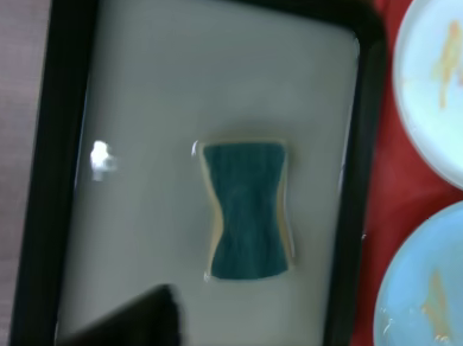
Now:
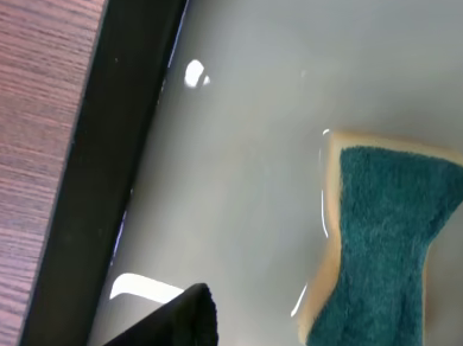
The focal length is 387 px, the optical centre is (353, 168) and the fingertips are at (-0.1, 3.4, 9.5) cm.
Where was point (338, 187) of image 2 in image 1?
[207, 172]
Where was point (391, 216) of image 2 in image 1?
[240, 181]
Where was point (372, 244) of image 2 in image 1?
[234, 201]
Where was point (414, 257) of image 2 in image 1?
[266, 204]
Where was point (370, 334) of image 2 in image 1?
[249, 259]
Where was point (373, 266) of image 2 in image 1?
[239, 214]
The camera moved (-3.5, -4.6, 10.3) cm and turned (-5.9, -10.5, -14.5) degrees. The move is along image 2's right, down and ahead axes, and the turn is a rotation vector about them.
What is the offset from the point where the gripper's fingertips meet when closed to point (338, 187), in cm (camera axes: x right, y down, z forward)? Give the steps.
In image 1: (207, 172)
Lens distortion: small
Without the rotation = (207, 172) rotated by (5.9, 10.5, 14.5) degrees = (290, 107)
Disparity in y = 107 - 187 = -80 px
Pixels from centre = 107 - 168 = -61 px
Depth = (focal length * move down - pixels from centre * move ahead) / disparity = (387 * (-4.6) - (-61) * 10.3) / (-80) = (-1780.2 - (-628.3)) / (-80) = -1151.9 / (-80) = 14.4 cm
Right of the camera = (x - centre x) * depth / focal length = (338 - 353) * 14.4 / 387 = -0.6 cm
Down from the camera = (y - centre y) * depth / focal length = (187 - 168) * 14.4 / 387 = 0.7 cm
From the fingertips = (right, down, depth) - fingertips = (-0.6, 0.7, 14.4) - (-0.1, 3.4, 9.5) = (-0.5, -2.7, 4.9) cm
Is that point where the fingertips would close? no
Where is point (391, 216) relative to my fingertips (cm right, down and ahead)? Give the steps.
In image 1: (240, 181)
Lens distortion: small
Without the rotation = (240, 181) rotated by (5.9, 10.5, 14.5) degrees = (318, 123)
Disparity in y = 123 - 216 = -93 px
Pixels from centre = 123 - 168 = -45 px
Depth = (focal length * move down - pixels from centre * move ahead) / disparity = (387 * (-4.6) - (-45) * 10.3) / (-93) = (-1780.2 - (-463.5)) / (-93) = -1316.7 / (-93) = 14.2 cm
Right of the camera = (x - centre x) * depth / focal length = (391 - 353) * 14.2 / 387 = 1.4 cm
Down from the camera = (y - centre y) * depth / focal length = (216 - 168) * 14.2 / 387 = 1.8 cm
From the fingertips = (right, down, depth) - fingertips = (1.4, 1.8, 14.2) - (-0.1, 3.4, 9.5) = (1.5, -1.6, 4.7) cm
Is that point where the fingertips would close? no
